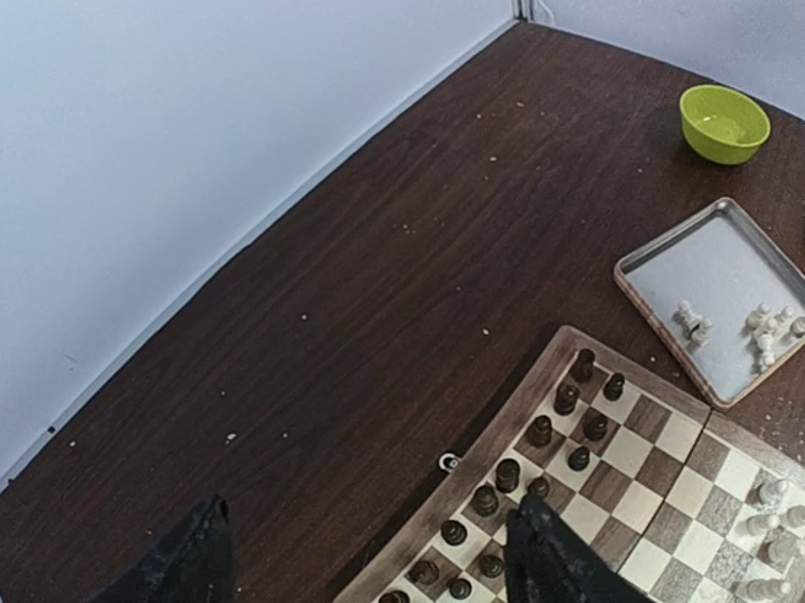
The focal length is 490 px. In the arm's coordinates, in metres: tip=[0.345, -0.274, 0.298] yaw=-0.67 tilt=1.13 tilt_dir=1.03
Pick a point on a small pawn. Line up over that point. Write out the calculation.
Small pawn: pixel (760, 313)
Spot straight below the gripper: (469, 577)
Offset right in the picture ≈ 0.286 m
Offset up in the picture ≈ 0.168 m
Picture right, in the arm's axes = (cos(yaw), sin(yaw)) = (cos(-0.67), sin(-0.67)) = (0.784, -0.621)
Picture up, in the arm's axes = (-sin(yaw), cos(yaw)) = (0.621, 0.784)
Move = offset right × picture right + offset up × picture up = 0.286 × (0.784, -0.621) + 0.168 × (0.621, 0.784) = (0.329, -0.046) m
Target = tip + move = (0.345, -0.274) + (0.329, -0.046) = (0.674, -0.320) m
Distance to move = √(0.329² + (-0.046)²) = 0.332 m
Lined up to begin with (within 0.02 m)? 0.332 ≥ 0.02, so no
